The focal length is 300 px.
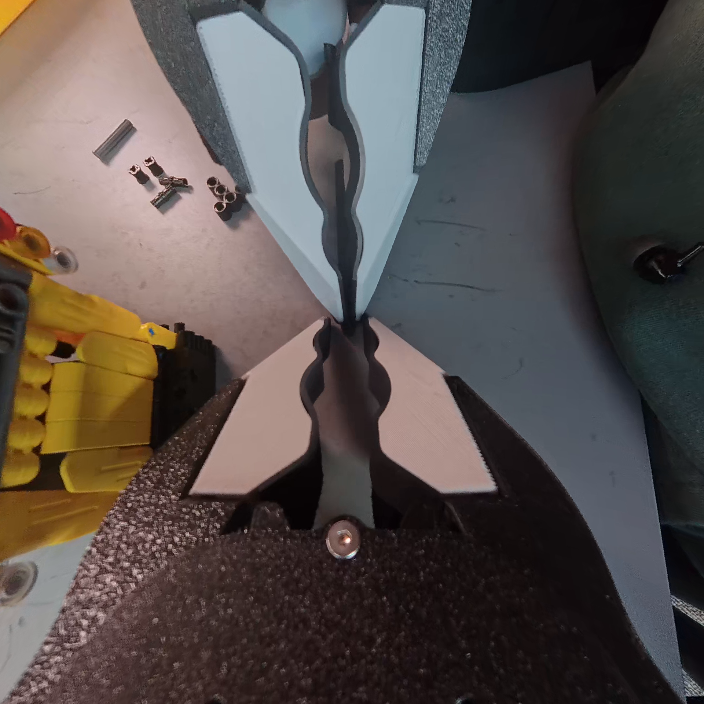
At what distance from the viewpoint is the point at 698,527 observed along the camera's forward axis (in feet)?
0.402

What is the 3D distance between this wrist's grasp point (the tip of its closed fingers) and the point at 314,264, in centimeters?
4.5

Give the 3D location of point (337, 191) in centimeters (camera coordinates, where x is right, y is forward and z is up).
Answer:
(-0.9, 17.4, 9.4)

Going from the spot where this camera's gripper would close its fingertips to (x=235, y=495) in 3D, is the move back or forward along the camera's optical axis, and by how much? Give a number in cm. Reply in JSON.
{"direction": "back", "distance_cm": 9.0}

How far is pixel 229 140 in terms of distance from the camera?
9.0 centimetres

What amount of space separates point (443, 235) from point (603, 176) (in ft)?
0.245

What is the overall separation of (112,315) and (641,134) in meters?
0.221

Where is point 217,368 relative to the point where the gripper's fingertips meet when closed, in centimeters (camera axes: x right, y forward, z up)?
(-7.0, 0.1, -2.3)

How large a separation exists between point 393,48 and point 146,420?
14.7 cm

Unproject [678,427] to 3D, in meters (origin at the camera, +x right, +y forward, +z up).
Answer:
(0.128, 0.116, -0.030)

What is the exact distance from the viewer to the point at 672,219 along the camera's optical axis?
0.112 m

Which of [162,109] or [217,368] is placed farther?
[162,109]

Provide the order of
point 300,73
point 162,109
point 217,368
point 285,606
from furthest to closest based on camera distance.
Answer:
point 162,109
point 217,368
point 300,73
point 285,606

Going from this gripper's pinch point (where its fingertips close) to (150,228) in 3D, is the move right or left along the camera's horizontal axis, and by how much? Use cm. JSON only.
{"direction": "left", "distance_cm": 11.9}

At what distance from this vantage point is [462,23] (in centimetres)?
8.7

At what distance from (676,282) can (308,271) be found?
139mm

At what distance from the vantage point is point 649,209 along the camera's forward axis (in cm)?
11.9

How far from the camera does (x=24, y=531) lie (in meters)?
0.069

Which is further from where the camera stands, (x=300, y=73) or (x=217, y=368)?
(x=217, y=368)

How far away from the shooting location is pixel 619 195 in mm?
131

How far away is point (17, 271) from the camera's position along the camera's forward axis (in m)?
0.074

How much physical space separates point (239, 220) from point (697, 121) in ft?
0.662

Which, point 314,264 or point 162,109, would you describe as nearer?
point 314,264

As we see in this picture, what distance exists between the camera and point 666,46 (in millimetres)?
119

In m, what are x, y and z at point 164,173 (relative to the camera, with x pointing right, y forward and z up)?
(-0.116, 0.183, 0.111)

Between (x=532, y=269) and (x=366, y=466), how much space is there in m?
0.133

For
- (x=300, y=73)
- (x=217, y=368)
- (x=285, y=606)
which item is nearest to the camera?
(x=285, y=606)
